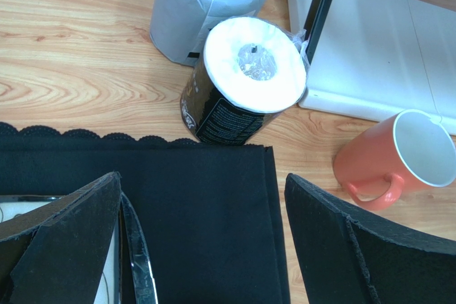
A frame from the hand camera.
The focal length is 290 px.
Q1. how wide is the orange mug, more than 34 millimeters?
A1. yes

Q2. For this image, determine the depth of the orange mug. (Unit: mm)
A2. In camera coordinates, the orange mug has a depth of 276 millimeters.

